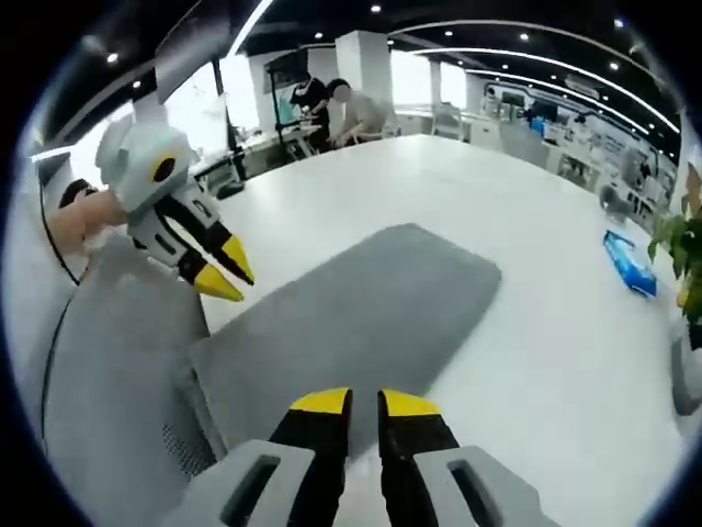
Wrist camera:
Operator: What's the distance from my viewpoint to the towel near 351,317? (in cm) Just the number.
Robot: 24
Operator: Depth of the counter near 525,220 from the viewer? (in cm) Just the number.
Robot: 37
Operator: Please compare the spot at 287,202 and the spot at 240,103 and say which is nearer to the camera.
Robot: spot at 287,202
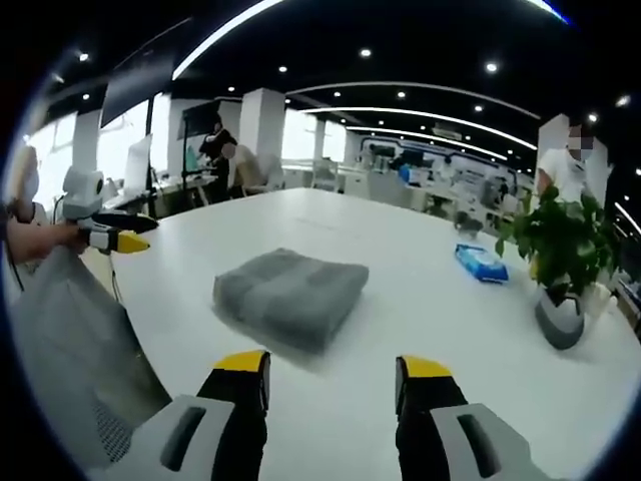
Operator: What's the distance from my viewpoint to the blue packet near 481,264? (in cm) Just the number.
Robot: 43
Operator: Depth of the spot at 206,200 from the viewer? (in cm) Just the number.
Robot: 208
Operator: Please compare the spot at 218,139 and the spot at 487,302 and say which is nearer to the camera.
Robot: spot at 487,302
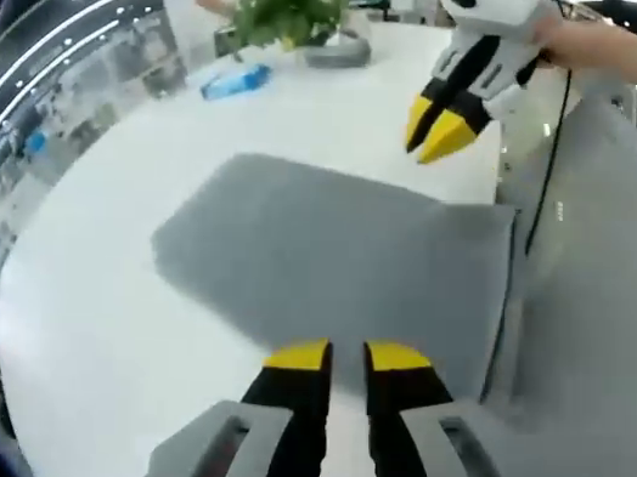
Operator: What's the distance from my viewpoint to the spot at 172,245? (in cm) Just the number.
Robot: 27
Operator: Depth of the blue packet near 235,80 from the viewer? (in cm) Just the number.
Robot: 53
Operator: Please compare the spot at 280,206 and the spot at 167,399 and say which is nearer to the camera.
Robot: spot at 167,399
